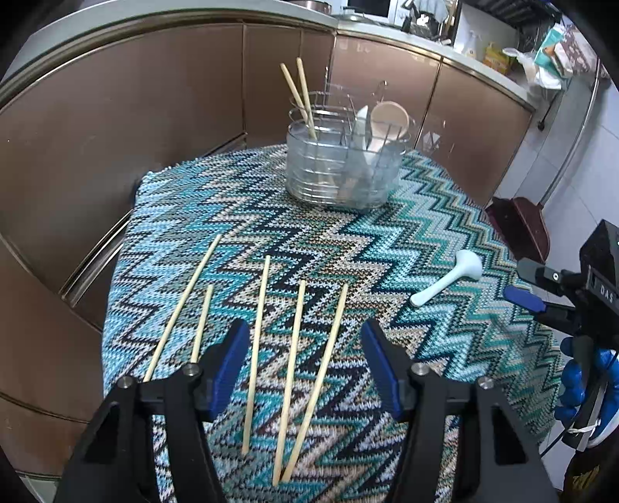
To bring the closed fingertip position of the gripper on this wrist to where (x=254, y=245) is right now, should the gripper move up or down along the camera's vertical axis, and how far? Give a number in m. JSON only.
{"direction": "up", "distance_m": 0.052}

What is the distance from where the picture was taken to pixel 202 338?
19.6cm

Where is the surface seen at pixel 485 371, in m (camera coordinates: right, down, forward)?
(0.197, 0.122, 0.184)

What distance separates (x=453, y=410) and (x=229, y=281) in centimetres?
22.0

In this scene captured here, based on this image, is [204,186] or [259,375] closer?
[259,375]

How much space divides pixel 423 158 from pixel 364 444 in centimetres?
52.6

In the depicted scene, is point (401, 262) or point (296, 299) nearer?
point (296, 299)

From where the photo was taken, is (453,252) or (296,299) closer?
(296,299)

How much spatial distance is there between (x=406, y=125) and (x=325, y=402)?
30.6 centimetres

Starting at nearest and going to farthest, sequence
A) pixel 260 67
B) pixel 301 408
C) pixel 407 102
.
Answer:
pixel 301 408 < pixel 260 67 < pixel 407 102

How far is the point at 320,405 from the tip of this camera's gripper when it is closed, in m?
0.09

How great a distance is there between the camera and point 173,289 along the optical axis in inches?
8.72

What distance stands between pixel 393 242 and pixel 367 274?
6.6 cm

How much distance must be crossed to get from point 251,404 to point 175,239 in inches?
8.21

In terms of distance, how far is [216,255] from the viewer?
0.25 m

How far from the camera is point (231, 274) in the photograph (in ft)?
0.79

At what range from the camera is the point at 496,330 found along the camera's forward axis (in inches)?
8.44

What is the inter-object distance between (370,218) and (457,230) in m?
0.15

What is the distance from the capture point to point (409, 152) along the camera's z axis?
0.45 m

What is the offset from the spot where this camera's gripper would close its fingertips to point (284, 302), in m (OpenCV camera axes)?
(-0.020, 0.005, 0.095)

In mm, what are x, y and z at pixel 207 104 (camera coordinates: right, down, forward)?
(-204, -324, 383)

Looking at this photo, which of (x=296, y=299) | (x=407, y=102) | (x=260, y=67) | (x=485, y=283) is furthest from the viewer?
(x=407, y=102)

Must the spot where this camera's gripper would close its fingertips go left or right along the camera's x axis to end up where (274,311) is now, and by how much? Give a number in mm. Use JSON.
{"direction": "left", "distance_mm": 30}

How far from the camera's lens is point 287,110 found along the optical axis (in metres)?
0.68

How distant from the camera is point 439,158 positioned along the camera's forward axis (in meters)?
0.88

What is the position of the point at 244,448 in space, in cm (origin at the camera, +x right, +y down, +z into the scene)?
(-4.9, 14.9, 14.1)

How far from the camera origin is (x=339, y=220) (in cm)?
29.9
